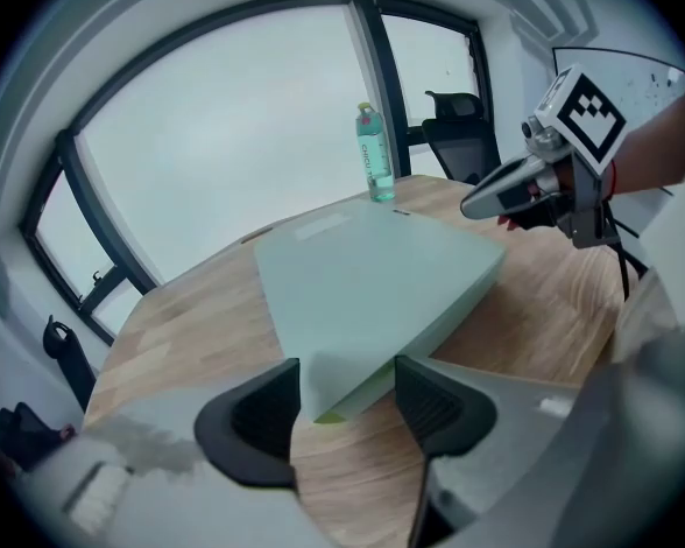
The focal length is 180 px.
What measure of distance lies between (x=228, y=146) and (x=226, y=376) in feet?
2.977

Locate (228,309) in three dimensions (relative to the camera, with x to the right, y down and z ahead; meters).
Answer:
(-0.203, 0.065, 0.281)

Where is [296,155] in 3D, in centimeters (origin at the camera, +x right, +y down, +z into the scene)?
(-22.2, -56.6, 72.9)

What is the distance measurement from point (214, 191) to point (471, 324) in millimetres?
1039

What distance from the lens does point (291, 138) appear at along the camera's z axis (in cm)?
67.6

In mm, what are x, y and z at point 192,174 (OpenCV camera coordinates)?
(-716, -468, 615)

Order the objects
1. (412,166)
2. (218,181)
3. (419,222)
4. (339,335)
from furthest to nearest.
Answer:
(412,166) > (218,181) > (419,222) > (339,335)

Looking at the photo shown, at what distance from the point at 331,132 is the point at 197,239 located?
898mm

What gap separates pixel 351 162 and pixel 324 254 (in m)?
0.867

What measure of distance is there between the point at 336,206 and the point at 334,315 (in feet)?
0.910

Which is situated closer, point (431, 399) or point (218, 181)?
point (431, 399)

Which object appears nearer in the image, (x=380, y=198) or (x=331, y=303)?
(x=331, y=303)

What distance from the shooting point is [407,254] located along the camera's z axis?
143 millimetres

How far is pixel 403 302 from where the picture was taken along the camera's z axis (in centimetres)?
11.6

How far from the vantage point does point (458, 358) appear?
138 millimetres

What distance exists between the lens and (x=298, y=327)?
12.2 cm

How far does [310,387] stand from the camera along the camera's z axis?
10.6 cm

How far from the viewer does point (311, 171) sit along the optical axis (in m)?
0.796

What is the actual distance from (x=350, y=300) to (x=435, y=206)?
14.96 inches

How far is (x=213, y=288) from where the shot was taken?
0.354 m

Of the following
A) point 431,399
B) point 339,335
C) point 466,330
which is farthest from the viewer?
point 466,330

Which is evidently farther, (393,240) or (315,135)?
(315,135)

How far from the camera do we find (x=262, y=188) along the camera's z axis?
77.1 centimetres
